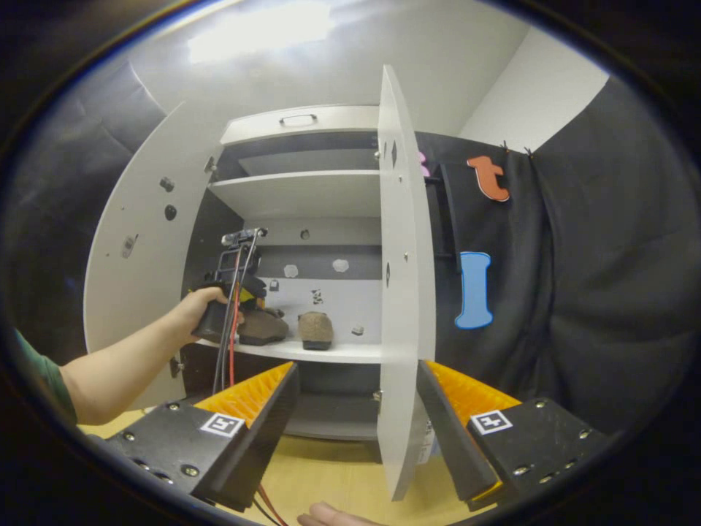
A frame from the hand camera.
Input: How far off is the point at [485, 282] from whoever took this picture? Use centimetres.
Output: 77.6 cm.
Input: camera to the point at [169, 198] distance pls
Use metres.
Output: 0.384 m.
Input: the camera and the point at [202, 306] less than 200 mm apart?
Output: No.
